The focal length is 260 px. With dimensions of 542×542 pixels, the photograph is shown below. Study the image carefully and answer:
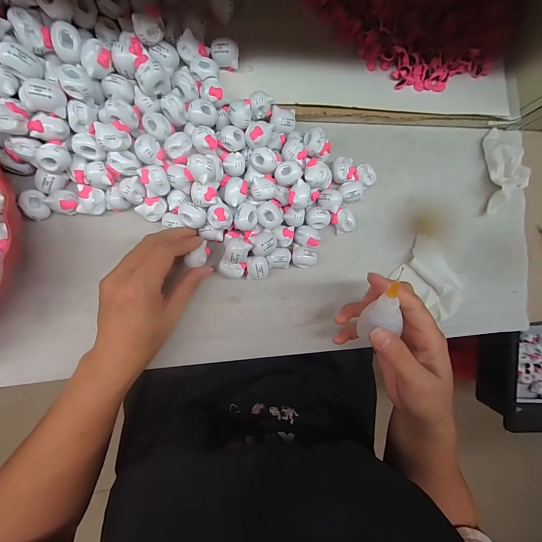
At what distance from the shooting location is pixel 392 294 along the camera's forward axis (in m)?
0.178

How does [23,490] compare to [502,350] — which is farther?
[502,350]

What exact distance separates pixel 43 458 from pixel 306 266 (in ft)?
0.889

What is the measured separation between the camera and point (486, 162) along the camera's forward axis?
291 millimetres

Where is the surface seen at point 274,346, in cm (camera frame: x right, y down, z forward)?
(0.3, 7.7, 26.1)

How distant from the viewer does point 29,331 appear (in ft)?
0.781

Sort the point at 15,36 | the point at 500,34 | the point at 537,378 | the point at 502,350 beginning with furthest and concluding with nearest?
the point at 537,378
the point at 502,350
the point at 500,34
the point at 15,36

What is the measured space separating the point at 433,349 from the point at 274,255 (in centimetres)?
15.4

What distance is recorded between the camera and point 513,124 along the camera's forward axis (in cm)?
29.0

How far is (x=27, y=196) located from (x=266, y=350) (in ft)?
0.836

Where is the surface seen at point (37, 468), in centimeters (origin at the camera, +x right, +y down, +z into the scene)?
(-18.3, 15.5, 20.0)

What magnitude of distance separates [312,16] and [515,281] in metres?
0.373

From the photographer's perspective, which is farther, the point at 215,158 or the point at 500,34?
the point at 500,34

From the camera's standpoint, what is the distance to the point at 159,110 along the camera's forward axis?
0.226 meters

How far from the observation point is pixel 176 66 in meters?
0.231

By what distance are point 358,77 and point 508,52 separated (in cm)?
17.1

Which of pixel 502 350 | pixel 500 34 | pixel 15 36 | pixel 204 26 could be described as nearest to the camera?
pixel 15 36

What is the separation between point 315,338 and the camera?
0.876 feet

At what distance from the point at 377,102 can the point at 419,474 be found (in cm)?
37.0

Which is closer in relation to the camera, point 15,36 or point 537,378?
point 15,36

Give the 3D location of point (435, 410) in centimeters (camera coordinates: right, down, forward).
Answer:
(12.8, 10.8, 19.8)

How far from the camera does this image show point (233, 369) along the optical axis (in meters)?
0.310

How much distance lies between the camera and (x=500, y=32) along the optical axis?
265mm
